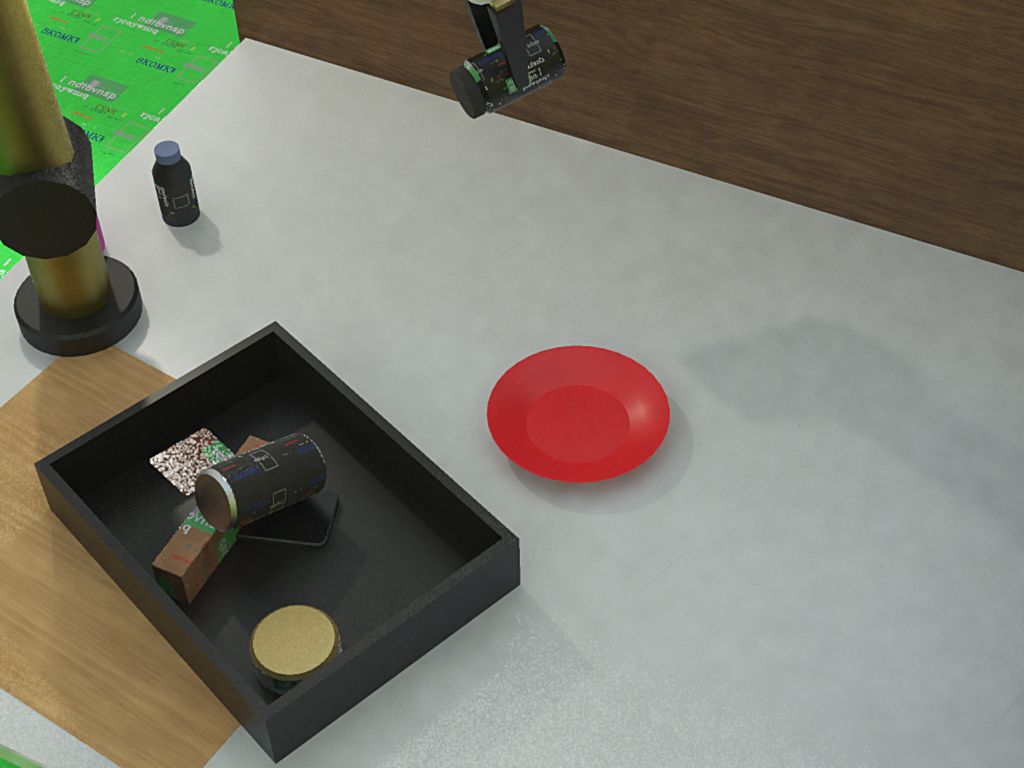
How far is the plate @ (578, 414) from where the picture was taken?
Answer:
About 1.80 m.
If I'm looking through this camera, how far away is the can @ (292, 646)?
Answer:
About 1.56 m.
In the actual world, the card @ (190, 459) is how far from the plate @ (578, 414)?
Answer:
About 0.42 m.
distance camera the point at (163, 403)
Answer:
About 1.74 m.
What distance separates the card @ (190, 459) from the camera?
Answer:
About 1.67 m.
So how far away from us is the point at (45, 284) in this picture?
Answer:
About 1.83 m.
